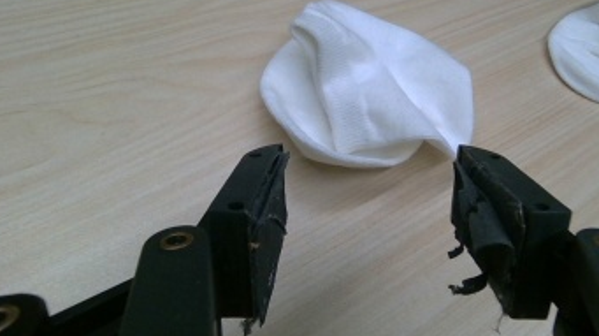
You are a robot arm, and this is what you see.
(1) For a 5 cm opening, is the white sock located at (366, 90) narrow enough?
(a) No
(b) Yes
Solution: a
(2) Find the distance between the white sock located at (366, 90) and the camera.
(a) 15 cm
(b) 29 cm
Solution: a
